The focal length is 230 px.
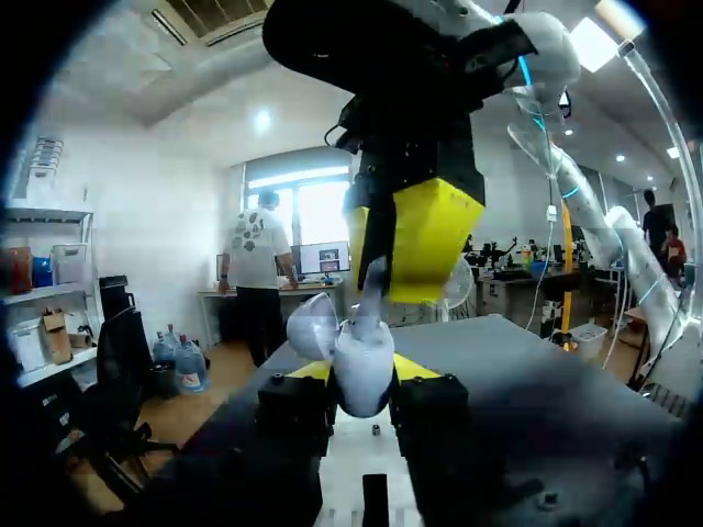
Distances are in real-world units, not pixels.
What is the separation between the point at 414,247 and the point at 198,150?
3.348m

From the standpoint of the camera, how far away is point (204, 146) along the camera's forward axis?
2.119 metres

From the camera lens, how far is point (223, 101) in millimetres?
1480

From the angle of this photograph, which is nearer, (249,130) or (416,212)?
(416,212)

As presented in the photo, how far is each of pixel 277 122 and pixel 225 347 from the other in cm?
271.1

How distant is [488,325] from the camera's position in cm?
59.6

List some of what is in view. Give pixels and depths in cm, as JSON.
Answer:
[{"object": "case", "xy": [365, 368], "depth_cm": 8.9}]

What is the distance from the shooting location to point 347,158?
2.807 metres

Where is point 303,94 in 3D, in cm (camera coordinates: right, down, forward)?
(-55.1, -164.5, 168.8)

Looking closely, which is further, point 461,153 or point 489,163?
point 489,163

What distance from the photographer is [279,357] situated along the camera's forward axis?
1.694 feet

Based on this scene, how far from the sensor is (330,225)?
115.81 inches

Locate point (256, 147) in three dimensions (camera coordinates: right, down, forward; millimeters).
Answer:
(-1381, -1585, 2507)

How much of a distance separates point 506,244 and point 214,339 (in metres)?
3.962

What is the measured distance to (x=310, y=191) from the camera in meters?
2.957

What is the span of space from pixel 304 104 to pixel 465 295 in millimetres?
2228

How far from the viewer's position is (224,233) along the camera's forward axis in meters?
2.888

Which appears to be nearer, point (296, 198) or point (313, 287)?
point (313, 287)
